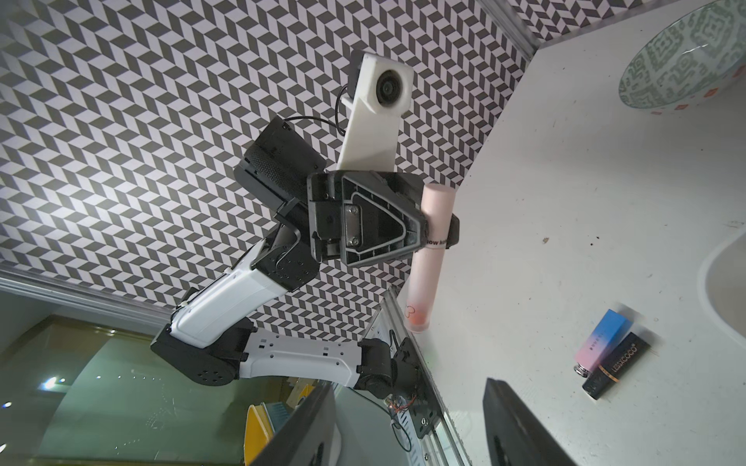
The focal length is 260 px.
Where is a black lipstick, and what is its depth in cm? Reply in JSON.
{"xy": [617, 366], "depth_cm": 27.1}
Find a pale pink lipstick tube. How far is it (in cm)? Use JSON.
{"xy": [428, 282], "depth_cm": 16.3}
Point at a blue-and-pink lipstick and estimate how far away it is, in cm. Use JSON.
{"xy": [601, 338], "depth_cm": 28.9}
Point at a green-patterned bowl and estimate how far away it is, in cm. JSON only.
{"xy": [682, 61], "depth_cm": 33.0}
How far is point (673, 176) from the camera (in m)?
0.302
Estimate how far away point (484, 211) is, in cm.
54.4
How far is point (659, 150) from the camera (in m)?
0.324
